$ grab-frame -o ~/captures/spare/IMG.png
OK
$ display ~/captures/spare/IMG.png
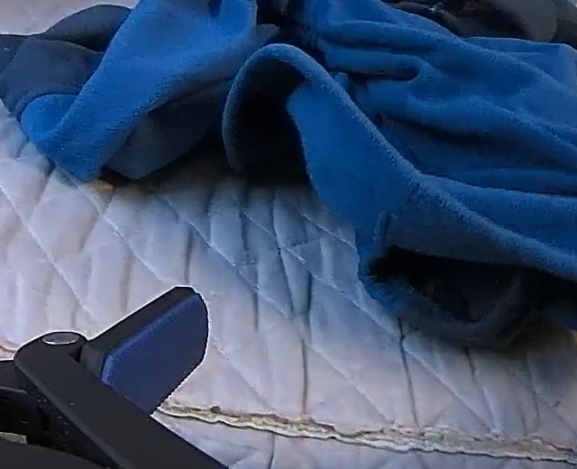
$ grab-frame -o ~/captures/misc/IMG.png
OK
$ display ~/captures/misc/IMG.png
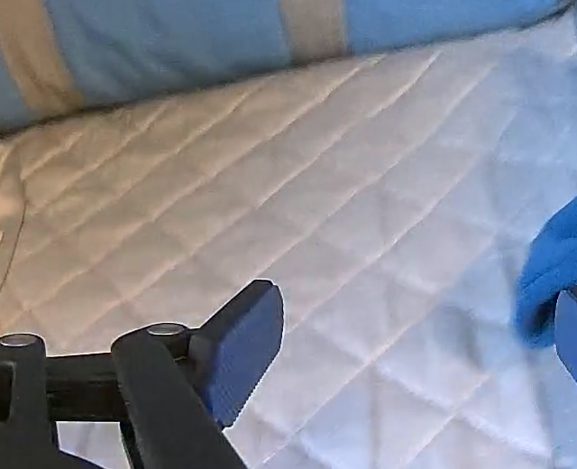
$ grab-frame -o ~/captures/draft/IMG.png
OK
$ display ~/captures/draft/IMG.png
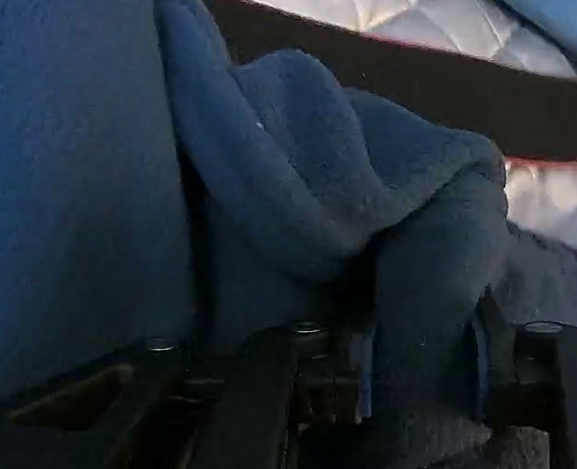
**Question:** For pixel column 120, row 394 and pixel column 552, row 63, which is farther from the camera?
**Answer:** Pixel column 552, row 63.

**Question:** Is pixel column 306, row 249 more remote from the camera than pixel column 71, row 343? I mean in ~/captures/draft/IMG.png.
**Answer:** Yes.

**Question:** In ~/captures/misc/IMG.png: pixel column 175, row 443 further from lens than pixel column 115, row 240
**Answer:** No.

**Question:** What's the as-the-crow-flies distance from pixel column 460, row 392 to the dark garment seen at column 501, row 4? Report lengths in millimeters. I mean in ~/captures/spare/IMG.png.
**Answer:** 394mm.

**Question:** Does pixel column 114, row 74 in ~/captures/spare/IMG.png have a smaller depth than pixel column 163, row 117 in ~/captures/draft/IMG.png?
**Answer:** No.

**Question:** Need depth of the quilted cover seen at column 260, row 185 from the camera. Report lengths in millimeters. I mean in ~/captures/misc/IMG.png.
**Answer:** 391mm.

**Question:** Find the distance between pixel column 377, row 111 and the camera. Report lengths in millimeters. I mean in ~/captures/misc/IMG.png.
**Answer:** 412mm.

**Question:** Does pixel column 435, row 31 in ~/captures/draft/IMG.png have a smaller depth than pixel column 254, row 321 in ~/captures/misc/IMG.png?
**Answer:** No.

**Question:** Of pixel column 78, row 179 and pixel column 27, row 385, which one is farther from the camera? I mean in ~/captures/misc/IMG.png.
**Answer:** Pixel column 78, row 179.

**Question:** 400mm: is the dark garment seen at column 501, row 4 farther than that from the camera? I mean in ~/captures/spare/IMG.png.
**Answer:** Yes.

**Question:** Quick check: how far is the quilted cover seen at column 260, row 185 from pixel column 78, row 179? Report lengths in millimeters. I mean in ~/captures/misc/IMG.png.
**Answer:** 134mm.

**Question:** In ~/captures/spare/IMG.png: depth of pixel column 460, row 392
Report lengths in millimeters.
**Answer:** 373mm.

